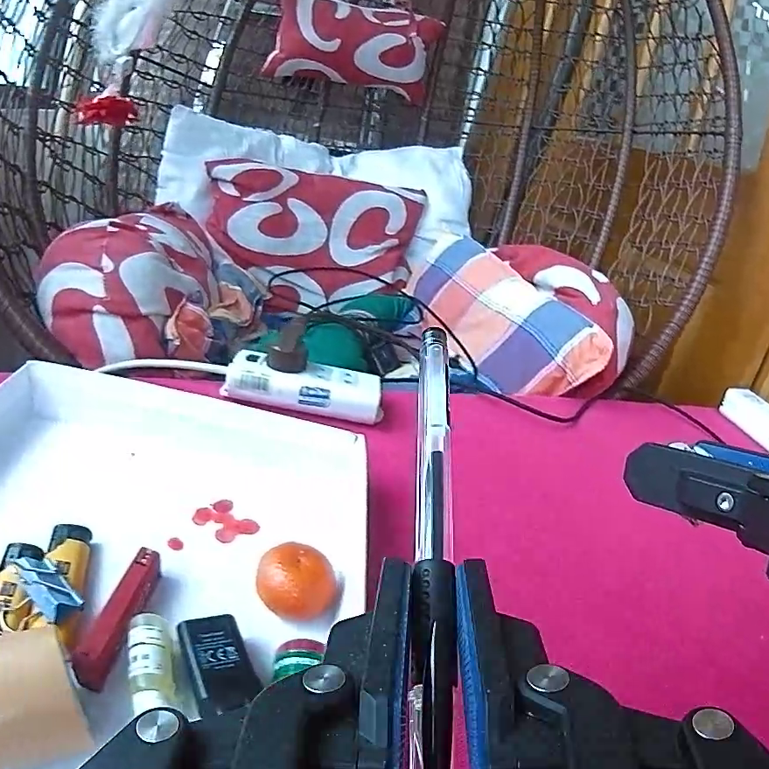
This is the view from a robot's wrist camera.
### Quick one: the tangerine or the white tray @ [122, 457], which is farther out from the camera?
the white tray

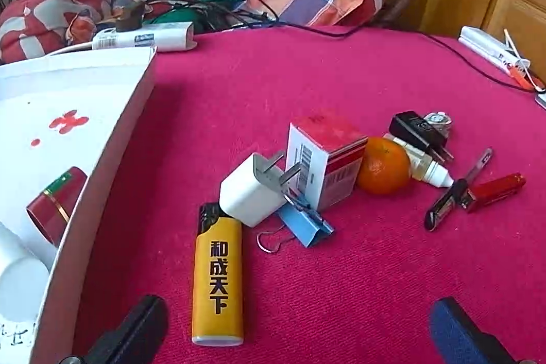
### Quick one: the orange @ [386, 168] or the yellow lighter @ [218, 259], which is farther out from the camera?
the orange

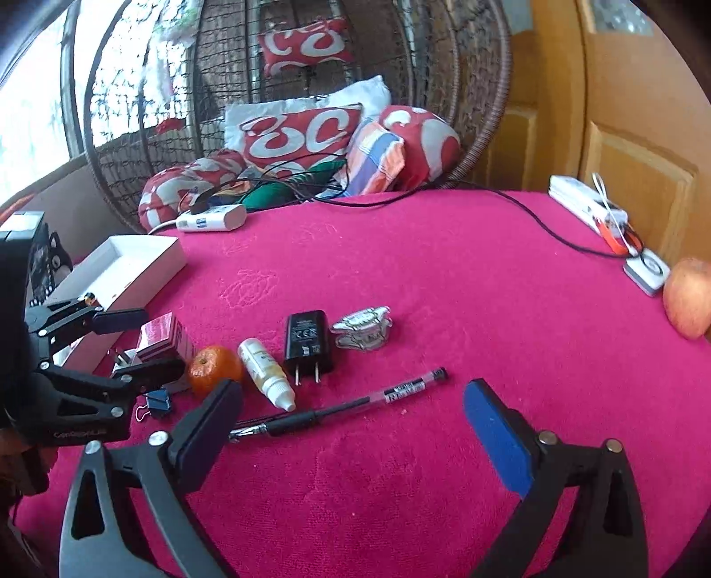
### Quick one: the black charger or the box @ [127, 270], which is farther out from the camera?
the box

